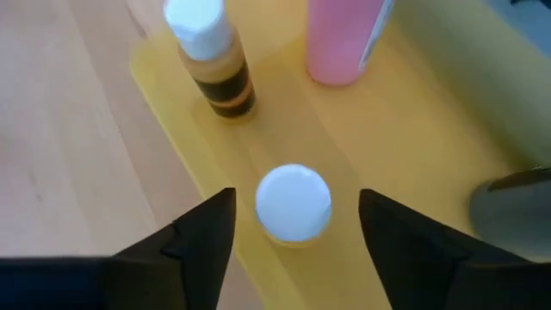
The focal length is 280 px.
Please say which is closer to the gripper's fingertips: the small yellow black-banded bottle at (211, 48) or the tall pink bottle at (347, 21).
The small yellow black-banded bottle

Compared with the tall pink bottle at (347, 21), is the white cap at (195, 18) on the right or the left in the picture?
Left

